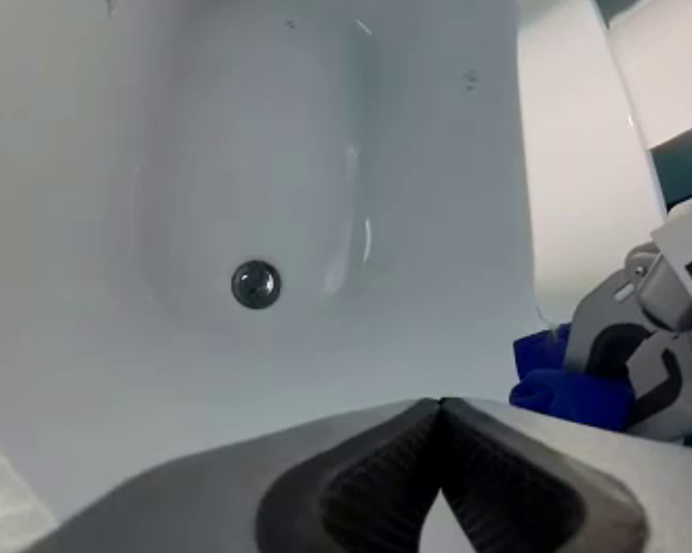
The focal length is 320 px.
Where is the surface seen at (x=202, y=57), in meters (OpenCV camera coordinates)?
(-0.274, -0.371, 0.495)

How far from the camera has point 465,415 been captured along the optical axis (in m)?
0.091

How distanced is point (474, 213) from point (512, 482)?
36.0cm

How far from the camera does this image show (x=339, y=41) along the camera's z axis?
1.979 feet

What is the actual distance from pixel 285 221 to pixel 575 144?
1.356 feet

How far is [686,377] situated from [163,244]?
1.749ft

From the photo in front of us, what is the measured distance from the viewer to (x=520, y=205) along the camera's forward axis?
323 mm

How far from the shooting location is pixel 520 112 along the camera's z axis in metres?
0.335

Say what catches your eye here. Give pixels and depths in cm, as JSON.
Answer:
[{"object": "drain", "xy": [255, 282], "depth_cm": 46.3}, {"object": "cloth", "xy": [564, 390], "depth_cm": 15.0}]

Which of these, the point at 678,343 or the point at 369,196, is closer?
the point at 678,343

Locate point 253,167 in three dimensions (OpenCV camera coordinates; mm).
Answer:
(-150, -167, 494)

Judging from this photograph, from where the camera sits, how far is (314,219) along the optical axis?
509 mm

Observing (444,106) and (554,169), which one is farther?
(444,106)

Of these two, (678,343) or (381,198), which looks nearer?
(678,343)

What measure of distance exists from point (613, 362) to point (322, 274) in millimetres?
405

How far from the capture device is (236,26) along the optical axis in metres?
0.530

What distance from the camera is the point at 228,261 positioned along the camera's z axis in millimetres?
455

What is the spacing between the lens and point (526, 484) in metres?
0.060
